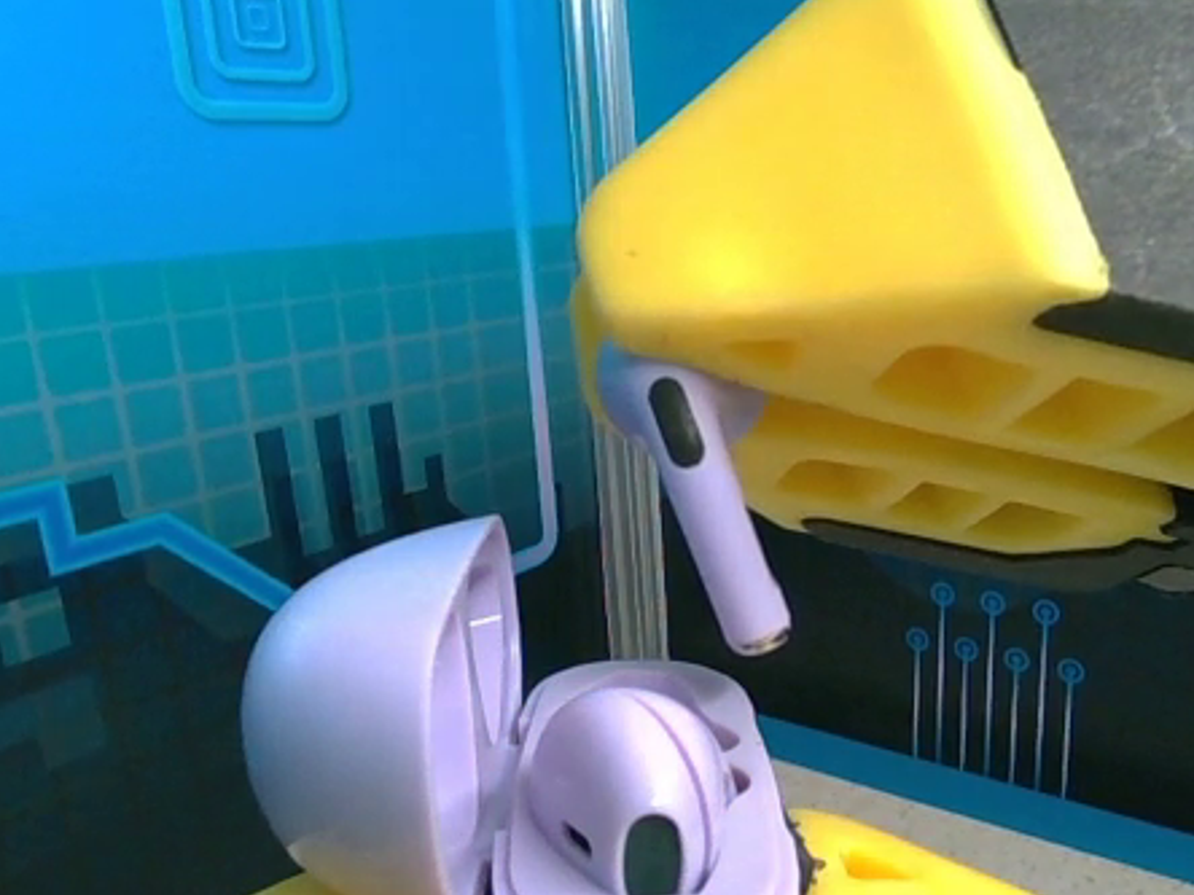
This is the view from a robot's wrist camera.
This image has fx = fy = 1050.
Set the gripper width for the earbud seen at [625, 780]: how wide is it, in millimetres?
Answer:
It's about 15 mm across.
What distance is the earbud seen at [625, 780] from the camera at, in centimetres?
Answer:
7.4 cm from the camera.
